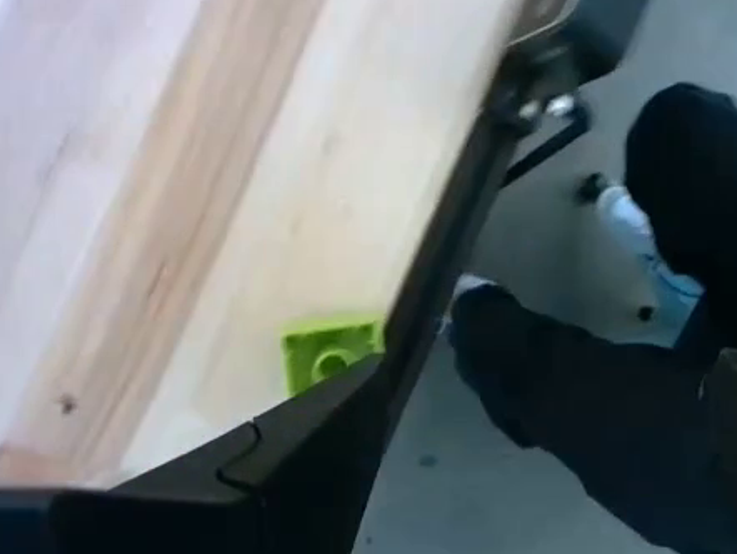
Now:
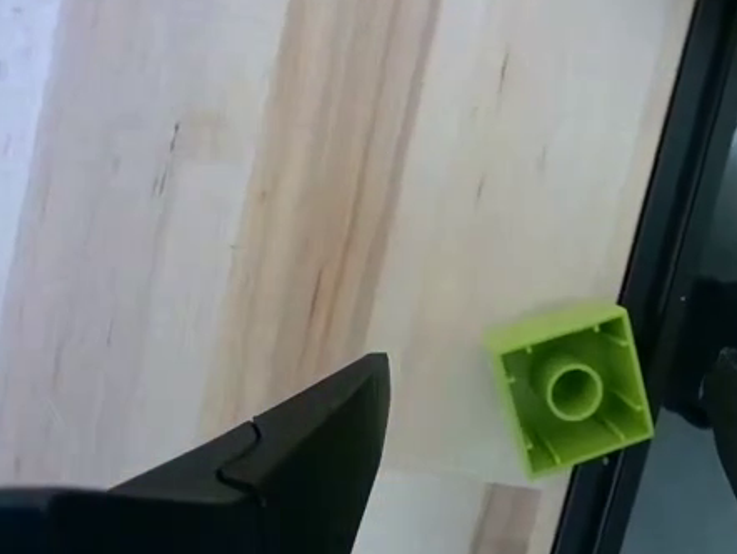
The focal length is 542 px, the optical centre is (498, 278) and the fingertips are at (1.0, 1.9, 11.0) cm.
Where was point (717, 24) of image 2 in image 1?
[487, 140]
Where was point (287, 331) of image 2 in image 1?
[128, 304]
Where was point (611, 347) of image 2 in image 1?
[362, 344]
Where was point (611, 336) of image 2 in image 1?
[365, 335]
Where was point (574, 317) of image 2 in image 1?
[344, 319]
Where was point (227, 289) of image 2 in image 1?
[85, 265]
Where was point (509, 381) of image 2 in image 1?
[286, 356]
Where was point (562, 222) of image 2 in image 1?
[353, 255]
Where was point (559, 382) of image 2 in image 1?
[324, 363]
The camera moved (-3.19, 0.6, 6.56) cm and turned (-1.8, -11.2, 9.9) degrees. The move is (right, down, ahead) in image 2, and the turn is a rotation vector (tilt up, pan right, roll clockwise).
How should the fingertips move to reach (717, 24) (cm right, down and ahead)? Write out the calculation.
Match in image 1: (487, 140)
Lens distortion: small
Without the rotation = (487, 140) rotated by (1.8, 11.2, -9.9) degrees = (568, 115)
Shift in x = 568 − 717 = -149 px
Pixels from centre = 568 − 498 = 70 px
Depth = (focal length × move right − pixels from centre × move ahead) / shift = (542 × (-3.19) − 70 × 6.56) / (-149) = (-1728.98 − 459.2) / (-149) = -2188.18 / (-149) = 14.7 cm
Right of the camera = (x − centre x) × depth / focal length = (717 − 498) × 14.7 / 542 = 5.9 cm
Down from the camera = (y − centre y) × depth / focal length = (24 − 278) × 14.7 / 542 = -6.9 cm
From the fingertips = (right, down, depth) − fingertips = (5.9, -6.9, 14.7) − (1.0, 1.9, 11.0) = (4.9, -8.8, 3.7) cm
Is that point where the fingertips would close? no
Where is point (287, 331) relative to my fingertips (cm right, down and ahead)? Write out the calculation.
Match in image 1: (128, 304)
Lens distortion: small, but the shift is too small to rely on once the turn is undone
Depth by eye ≈ 13.2 cm
Right of the camera = (x − centre x) × depth / focal length = (287 − 498) × 13.2 / 542 = -5.1 cm
Down from the camera = (y − centre y) × depth / focal length = (331 − 278) × 13.2 / 542 = 1.3 cm
From the fingertips = (right, down, depth) − fingertips = (-5.1, 1.3, 13.2) − (1.0, 1.9, 11.0) = (-6.1, -0.6, 2.2) cm
Is that point where the fingertips would close? no
